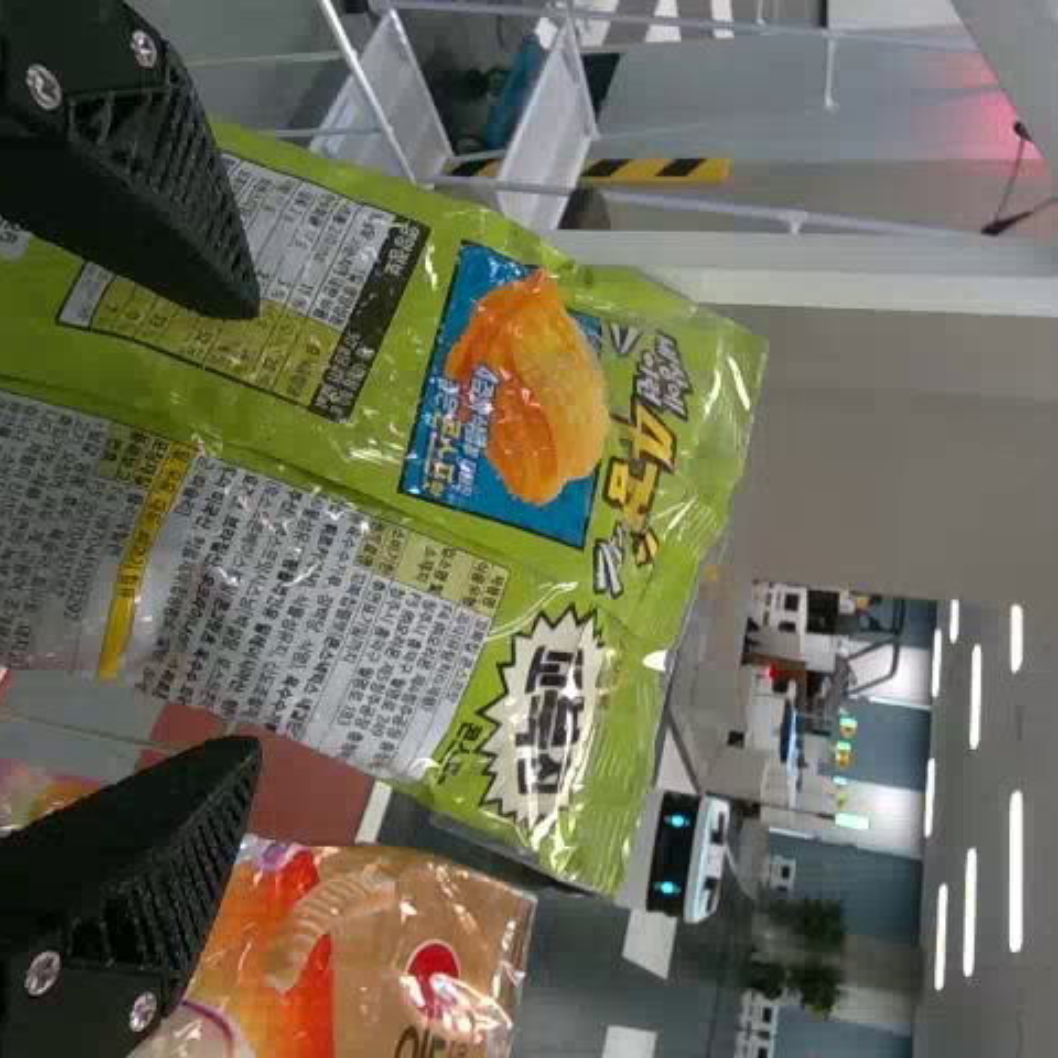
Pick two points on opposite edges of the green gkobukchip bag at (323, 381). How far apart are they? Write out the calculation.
Physical span ≈ 13.3 cm
Edge pixels: (198, 707), (399, 184)
Span in the image = √((399 − 198)² + (707 − 184)²) = 560 px
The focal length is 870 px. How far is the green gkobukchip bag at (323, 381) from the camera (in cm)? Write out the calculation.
Depth = focal length × physical span / span in the image = 870 × 13.3 / 560 = 20.7 cm
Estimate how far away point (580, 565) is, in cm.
21.6
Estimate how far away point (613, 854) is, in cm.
23.8
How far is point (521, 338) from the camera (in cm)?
22.1
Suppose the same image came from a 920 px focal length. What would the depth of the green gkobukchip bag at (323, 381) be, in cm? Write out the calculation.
Depth = focal length × physical span / span in the image = 920 × 13.3 / 560 = 21.9 cm
